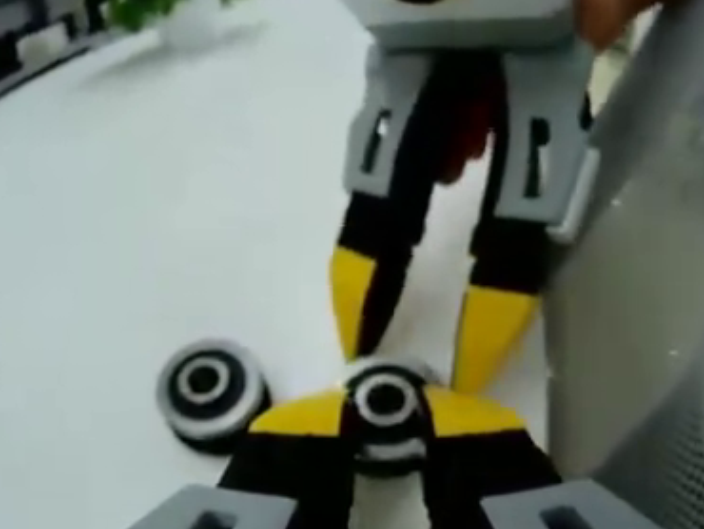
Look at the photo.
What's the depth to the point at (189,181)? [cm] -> The depth is 28.4 centimetres.
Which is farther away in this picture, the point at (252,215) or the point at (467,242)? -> Farther: the point at (252,215)
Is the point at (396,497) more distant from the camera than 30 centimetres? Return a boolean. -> False
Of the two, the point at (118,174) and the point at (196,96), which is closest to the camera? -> The nearer one is the point at (118,174).
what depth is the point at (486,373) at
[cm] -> About 12.5 centimetres from the camera.
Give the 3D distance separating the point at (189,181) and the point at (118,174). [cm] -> The distance is about 8.4 centimetres.
